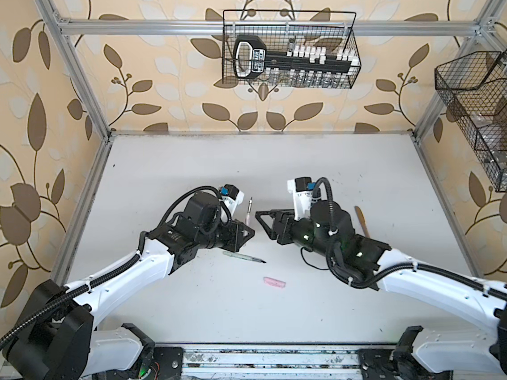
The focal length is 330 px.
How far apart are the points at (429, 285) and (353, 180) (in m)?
0.600
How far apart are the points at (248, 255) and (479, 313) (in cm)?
56.5
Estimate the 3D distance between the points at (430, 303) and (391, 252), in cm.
9.6
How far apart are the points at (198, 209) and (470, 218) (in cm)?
84.3
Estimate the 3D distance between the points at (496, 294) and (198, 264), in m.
0.666
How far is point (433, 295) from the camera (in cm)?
49.1
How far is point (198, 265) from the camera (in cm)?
91.0
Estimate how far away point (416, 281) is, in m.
0.522
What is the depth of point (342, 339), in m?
0.787
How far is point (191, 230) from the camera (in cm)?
64.8
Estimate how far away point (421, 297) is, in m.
0.514
